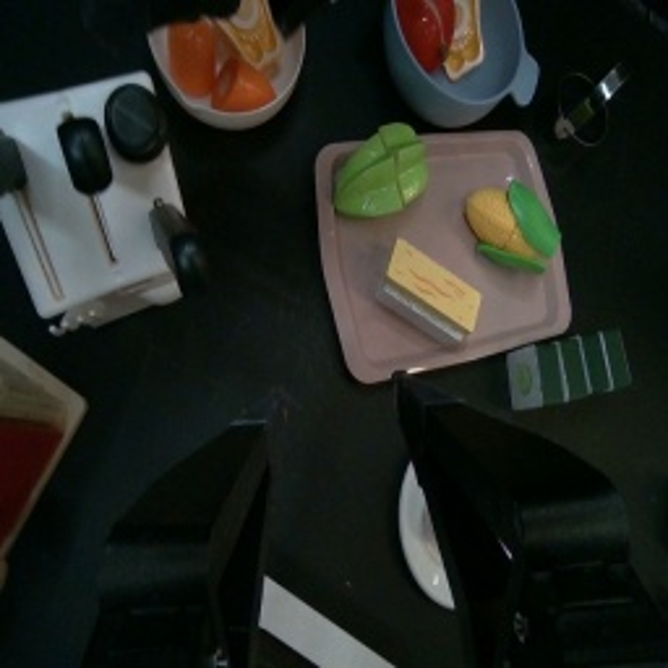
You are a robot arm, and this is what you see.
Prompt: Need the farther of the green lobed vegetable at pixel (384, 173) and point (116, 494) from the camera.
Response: The green lobed vegetable at pixel (384, 173)

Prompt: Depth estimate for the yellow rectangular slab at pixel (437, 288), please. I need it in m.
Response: 0.293 metres

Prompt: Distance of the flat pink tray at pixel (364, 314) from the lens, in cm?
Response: 31.0 centimetres

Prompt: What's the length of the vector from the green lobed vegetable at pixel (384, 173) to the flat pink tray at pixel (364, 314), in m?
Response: 0.081 metres

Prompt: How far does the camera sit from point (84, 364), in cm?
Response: 25.8 centimetres

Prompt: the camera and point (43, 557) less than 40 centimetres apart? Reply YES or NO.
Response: YES

